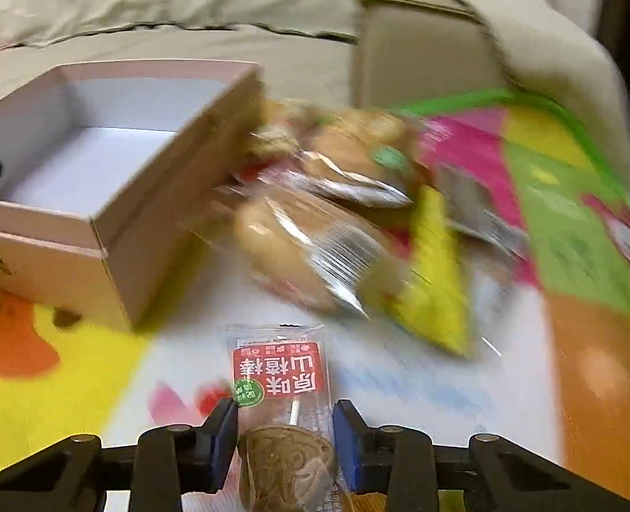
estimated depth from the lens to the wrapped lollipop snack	5.7 inches.
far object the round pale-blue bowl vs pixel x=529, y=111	Round pale-blue bowl not found.
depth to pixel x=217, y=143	10.0 inches.
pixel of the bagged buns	x=307, y=245
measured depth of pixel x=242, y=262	9.4 inches.
